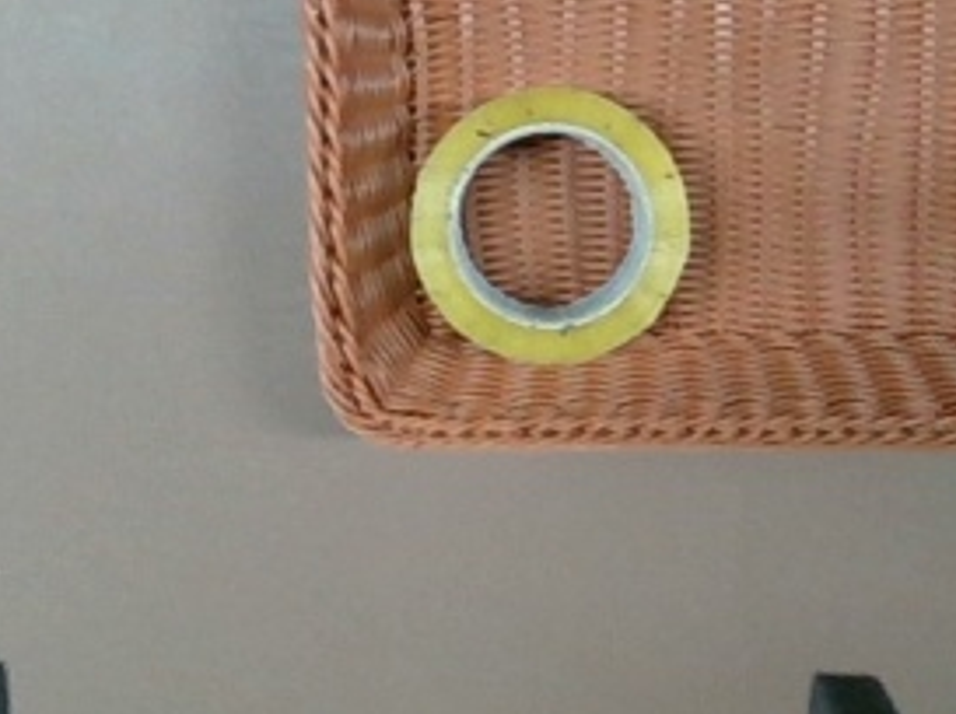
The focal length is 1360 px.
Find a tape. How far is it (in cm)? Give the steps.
Location: (551, 334)
Edge pixels: (411, 225), (688, 225)
Size in the image = 688 - 411 = 277 px
True size ≈ 11.4 cm
Depth = focal length × true size / size in the image = 1360 × 11.4 / 277 = 56.0 cm
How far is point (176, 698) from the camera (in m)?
0.625
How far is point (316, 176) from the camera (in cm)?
54.0
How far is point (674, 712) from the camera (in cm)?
62.0
